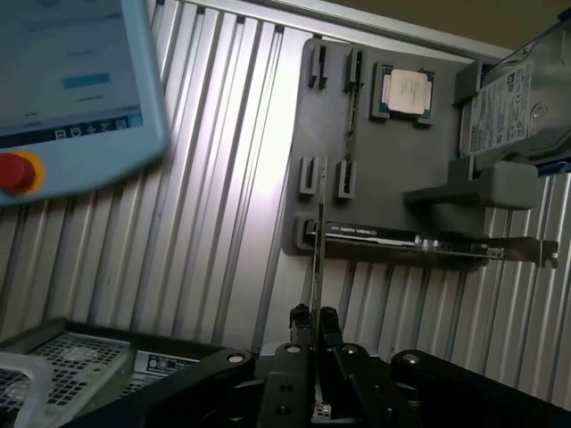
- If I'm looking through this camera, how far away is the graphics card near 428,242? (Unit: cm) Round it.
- 28 centimeters, roughly.
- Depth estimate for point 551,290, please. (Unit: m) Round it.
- Its depth is about 0.37 meters.
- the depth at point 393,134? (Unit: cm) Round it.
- The depth is 35 centimeters.
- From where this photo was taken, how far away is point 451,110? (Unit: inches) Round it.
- Roughly 14 inches from the viewpoint.
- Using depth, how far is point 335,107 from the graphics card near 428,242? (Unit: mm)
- I'd say 159 millimeters.
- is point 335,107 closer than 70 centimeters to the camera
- yes
